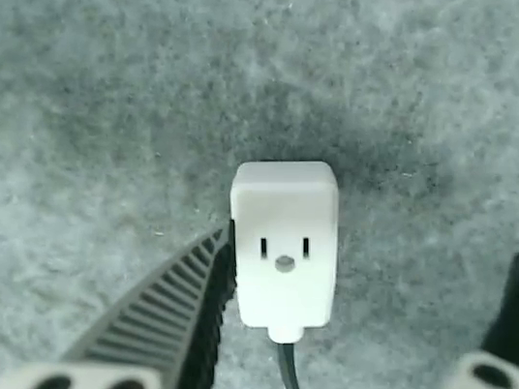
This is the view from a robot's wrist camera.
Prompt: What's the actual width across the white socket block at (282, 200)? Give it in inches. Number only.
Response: 1.1

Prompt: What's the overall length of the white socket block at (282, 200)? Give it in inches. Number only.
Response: 2.2

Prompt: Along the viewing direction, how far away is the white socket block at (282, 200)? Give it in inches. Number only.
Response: 4.7

